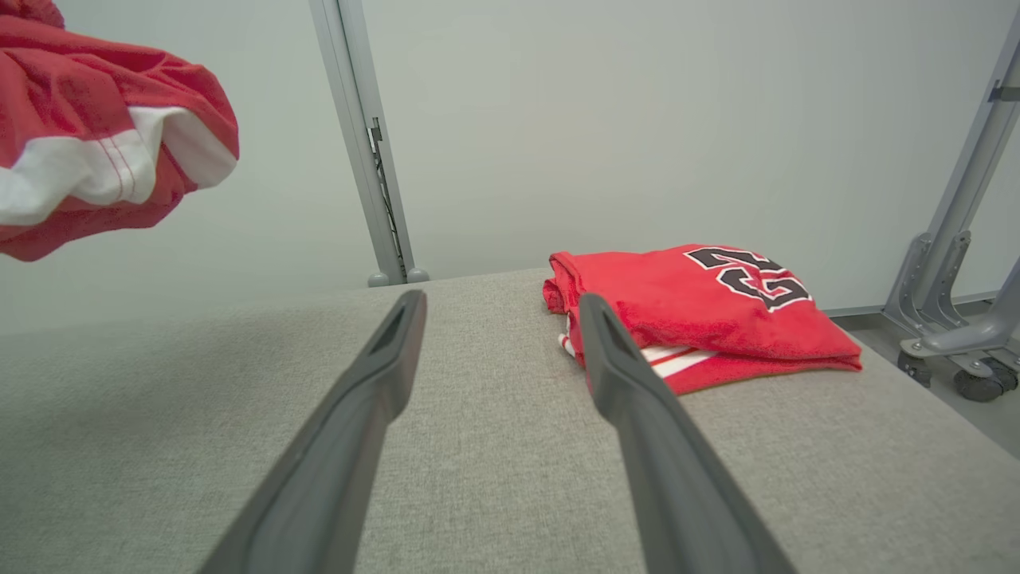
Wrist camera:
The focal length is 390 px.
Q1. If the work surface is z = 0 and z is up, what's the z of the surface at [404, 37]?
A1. It's 24 centimetres up.

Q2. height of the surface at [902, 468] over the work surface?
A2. Its height is 0 centimetres.

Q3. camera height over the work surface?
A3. The camera is at 18 centimetres.

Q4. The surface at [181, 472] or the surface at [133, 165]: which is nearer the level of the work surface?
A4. The surface at [181, 472] is lower.

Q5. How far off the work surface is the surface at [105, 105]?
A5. It's 19 centimetres up.

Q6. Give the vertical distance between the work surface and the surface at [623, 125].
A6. It's 10 centimetres up.

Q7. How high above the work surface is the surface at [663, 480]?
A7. It's 12 centimetres up.

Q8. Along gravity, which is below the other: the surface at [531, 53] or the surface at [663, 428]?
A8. It's the surface at [663, 428].

